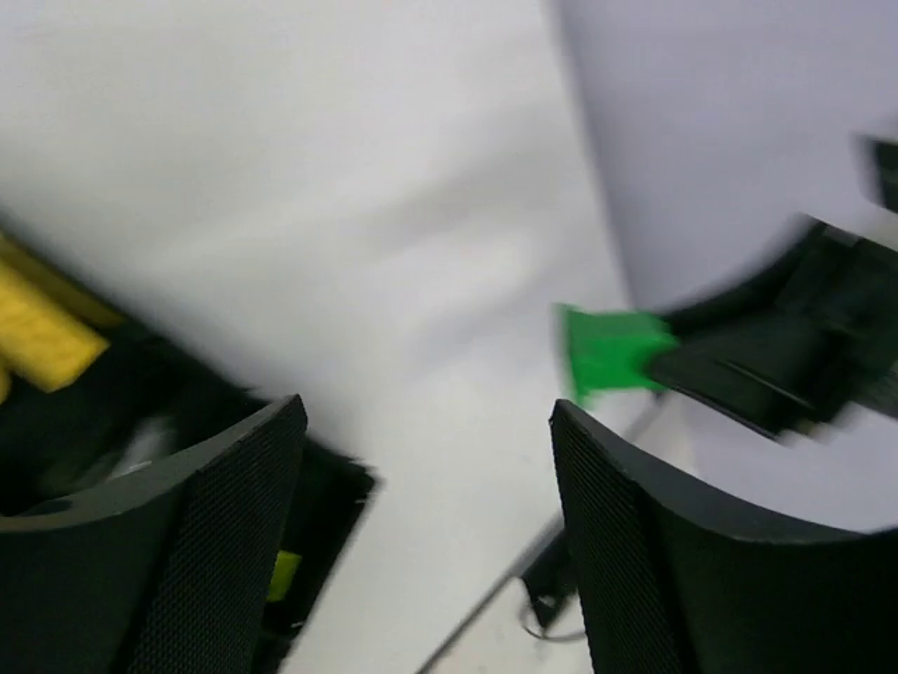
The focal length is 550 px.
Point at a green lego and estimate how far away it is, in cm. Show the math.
Location: (611, 348)
Endpoints: (560, 355), (655, 355)
Span in pixels = 655 - 560 = 95 px
True span ≈ 4.7 cm
Depth = focal length × true span / span in pixels = 550 × 4.7 / 95 = 27.2 cm
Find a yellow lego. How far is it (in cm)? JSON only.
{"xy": [42, 330], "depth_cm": 29.5}
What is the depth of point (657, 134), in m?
0.645
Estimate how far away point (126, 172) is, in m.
0.340
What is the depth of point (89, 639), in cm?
6.6
